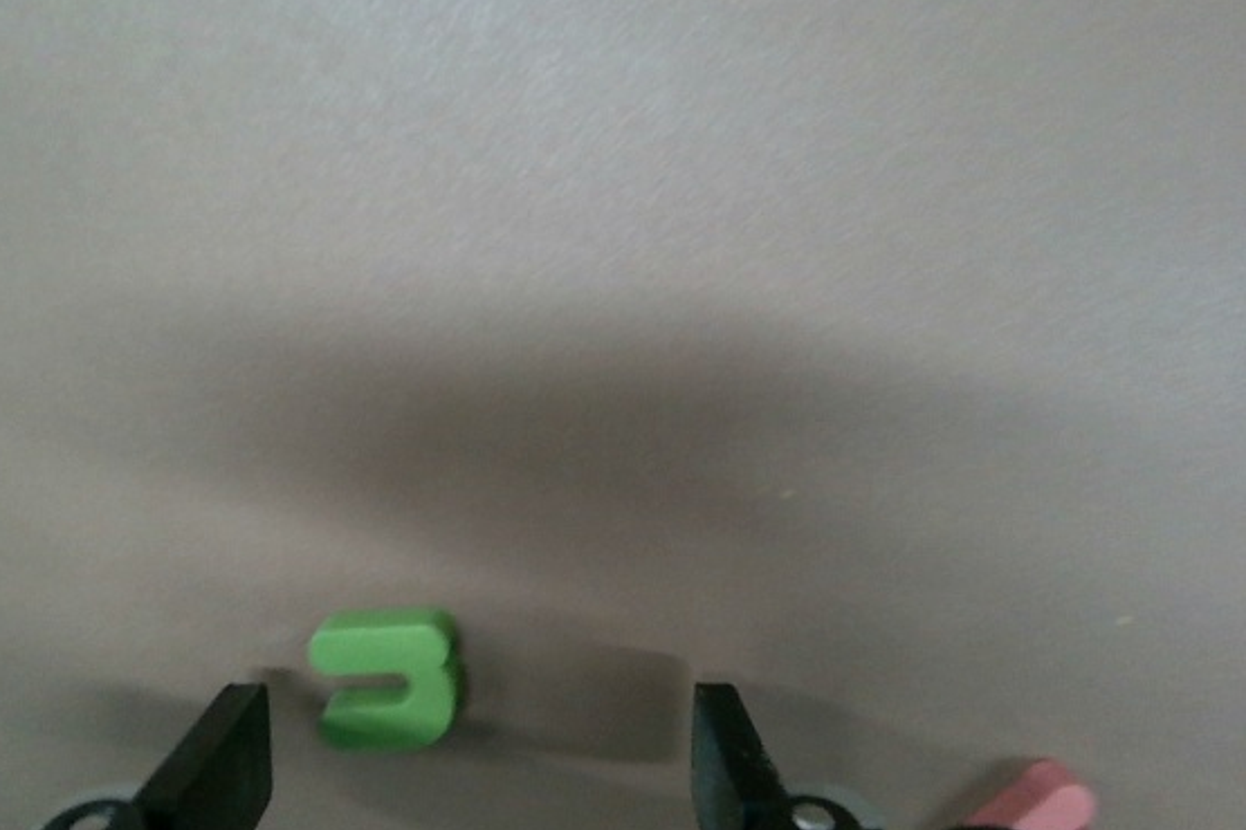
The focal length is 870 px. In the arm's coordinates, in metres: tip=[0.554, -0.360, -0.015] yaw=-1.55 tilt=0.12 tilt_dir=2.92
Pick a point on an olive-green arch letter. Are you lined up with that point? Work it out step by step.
Olive-green arch letter: pixel (436, 687)
Spot straight below the gripper: (480, 715)
Error right in the picture ≈ -0.006 m
Error up in the picture ≈ 0.012 m
Picture right, in the arm's axes = (cos(yaw), sin(yaw)) = (cos(-1.55), sin(-1.55)) = (0.021, -1.000)
Picture up, in the arm's axes = (-sin(yaw), cos(yaw)) = (1.000, 0.021)
Move = error right × picture right + error up × picture up = -0.006 × (0.021, -1.000) + 0.012 × (1.000, 0.021) = (0.012, 0.006) m
Target = tip + move = (0.554, -0.360) + (0.012, 0.006) = (0.566, -0.354) m
Length of the move = √(0.012² + 0.006²) = 0.013 m
Lined up (within 0.02 m)? 0.013 < 0.02, so yes
